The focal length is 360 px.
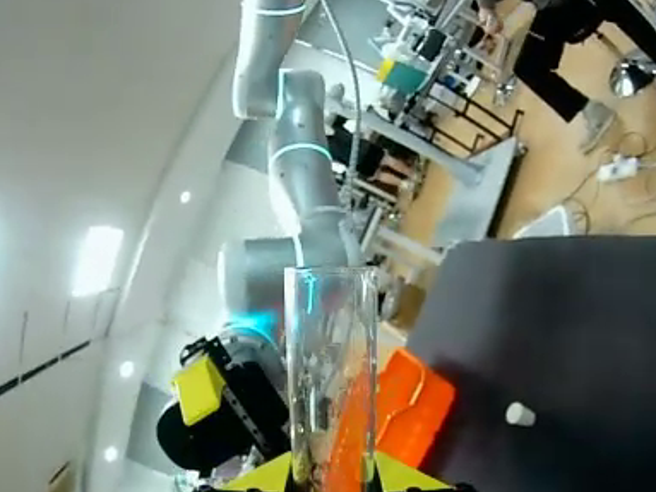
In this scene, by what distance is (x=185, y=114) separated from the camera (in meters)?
3.52

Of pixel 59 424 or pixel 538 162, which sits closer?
pixel 538 162

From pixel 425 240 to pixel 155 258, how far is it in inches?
120.19

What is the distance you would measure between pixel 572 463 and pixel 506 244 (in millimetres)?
356

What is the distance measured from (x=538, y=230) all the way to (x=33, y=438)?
150.35 inches

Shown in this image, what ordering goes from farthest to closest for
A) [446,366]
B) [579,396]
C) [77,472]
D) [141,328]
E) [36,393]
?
[141,328] → [77,472] → [36,393] → [446,366] → [579,396]

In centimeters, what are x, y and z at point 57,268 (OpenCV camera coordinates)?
(-200.5, 5.5, 216.7)

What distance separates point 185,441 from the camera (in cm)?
25.4

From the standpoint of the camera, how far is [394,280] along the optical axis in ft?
8.34

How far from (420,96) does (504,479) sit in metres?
2.44

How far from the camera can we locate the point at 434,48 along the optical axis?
9.205 feet

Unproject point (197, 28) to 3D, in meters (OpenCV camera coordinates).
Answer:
(-1.147, -2.052, 2.746)

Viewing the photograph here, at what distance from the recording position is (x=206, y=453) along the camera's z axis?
0.26 meters

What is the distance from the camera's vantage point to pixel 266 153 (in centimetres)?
541.1

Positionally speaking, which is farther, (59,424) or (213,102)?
(213,102)

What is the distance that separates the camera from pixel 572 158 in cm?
153.0

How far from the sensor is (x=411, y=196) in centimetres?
427.5
